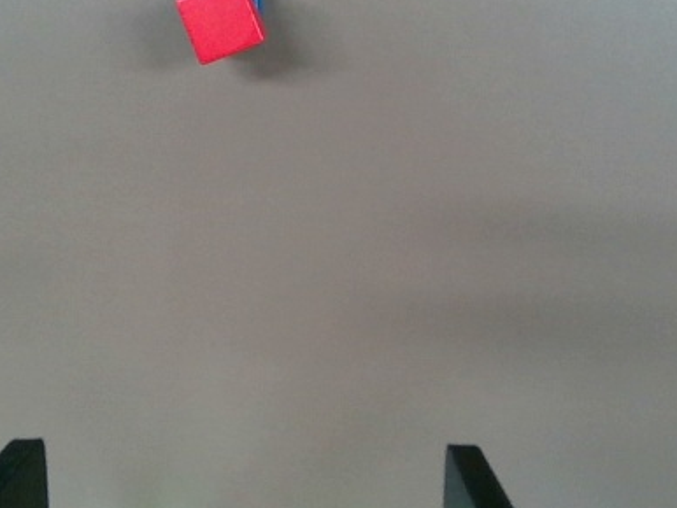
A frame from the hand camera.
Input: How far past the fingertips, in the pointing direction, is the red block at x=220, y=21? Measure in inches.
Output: roughly 13.0 inches
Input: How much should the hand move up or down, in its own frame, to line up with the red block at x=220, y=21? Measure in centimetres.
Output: up 15.8 centimetres
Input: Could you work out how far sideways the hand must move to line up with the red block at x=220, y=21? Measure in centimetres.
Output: left 4.0 centimetres
